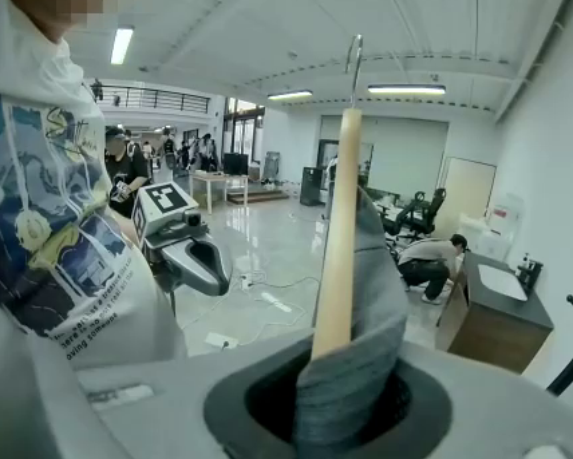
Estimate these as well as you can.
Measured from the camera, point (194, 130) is 20 feet away.
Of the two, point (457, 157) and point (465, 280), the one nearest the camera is point (465, 280).
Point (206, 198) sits 14 feet from the camera.
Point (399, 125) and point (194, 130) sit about 20 feet from each other.
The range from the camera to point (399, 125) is 12 feet.
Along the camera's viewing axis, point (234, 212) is 14 feet out.
